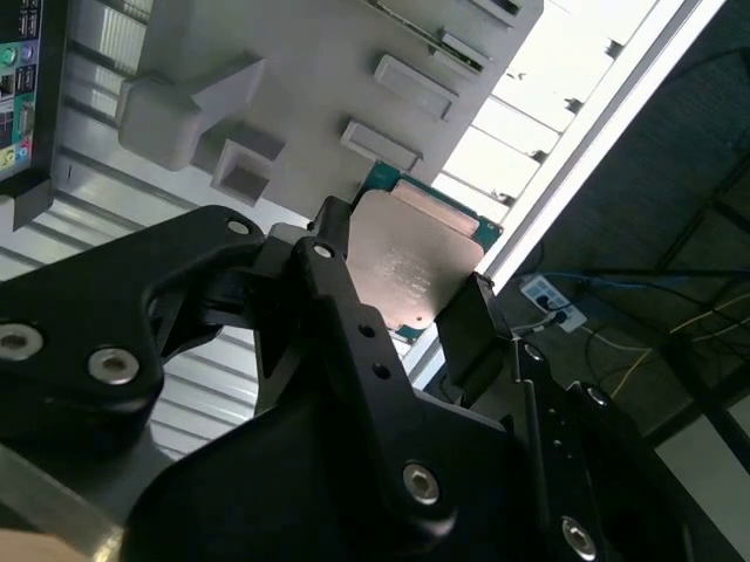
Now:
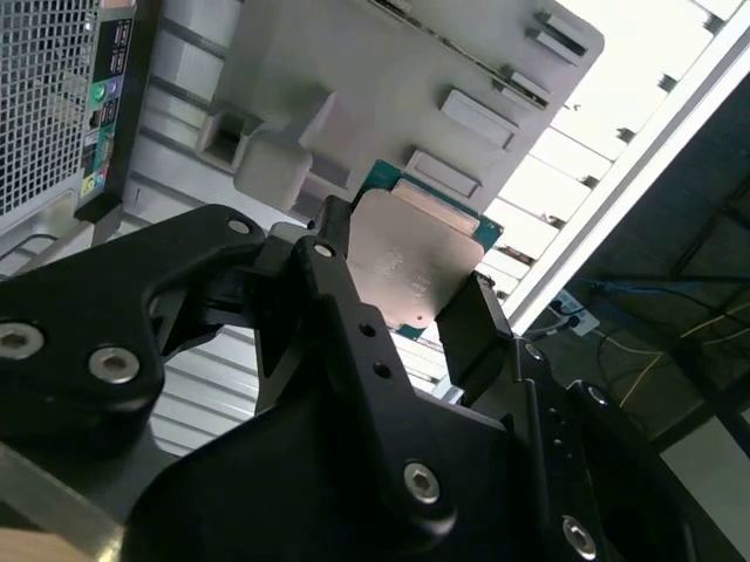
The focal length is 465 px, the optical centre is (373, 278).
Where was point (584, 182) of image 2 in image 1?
[533, 156]
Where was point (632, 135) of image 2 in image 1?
[580, 105]
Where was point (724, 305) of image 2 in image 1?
[713, 300]
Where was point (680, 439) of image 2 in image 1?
[670, 437]
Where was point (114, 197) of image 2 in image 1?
[40, 172]
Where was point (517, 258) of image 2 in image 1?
hidden
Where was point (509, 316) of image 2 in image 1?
hidden
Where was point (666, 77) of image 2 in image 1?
[613, 43]
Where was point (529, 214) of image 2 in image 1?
[478, 192]
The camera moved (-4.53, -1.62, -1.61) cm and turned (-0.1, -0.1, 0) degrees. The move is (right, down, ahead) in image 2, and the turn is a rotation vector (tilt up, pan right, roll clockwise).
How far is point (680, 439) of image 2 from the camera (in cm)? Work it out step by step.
Same point in image 1: (670, 437)
Lens distortion: small
Without the rotation = (670, 437) rotated by (0.1, 0.1, 0) degrees = (671, 436)
Shift in x = 671 − 680 = -9 px, too small to triangulate
Depth by eye ≈ 168.5 cm
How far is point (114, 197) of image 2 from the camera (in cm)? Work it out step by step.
Same point in image 1: (40, 172)
Lens distortion: small
Without the rotation = (40, 172) rotated by (0.1, 0.1, 0) degrees = (41, 171)
Shift in x = 41 − 114 = -73 px
Pixels from centre = 41 − 373 = -332 px
Depth = (focal length × move right − pixels from centre × move ahead) / shift = (465 × (-4.53) − (-332) × (-1.61)) / (-73) = (-2106.45 − 534.52) / (-73) = -2640.97 / (-73) = 36.2 cm
